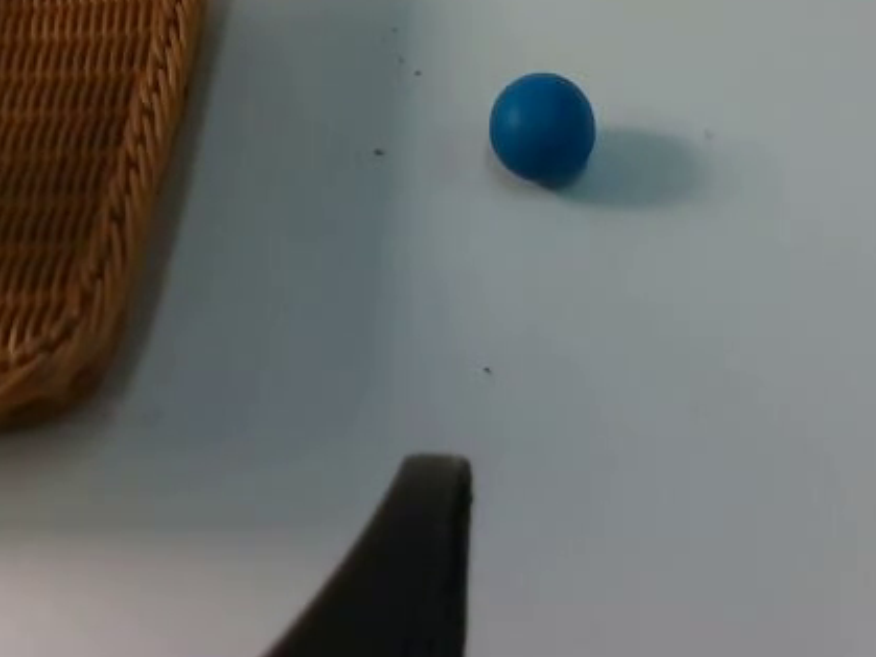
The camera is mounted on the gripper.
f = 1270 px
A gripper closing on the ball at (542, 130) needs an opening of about 4 cm.
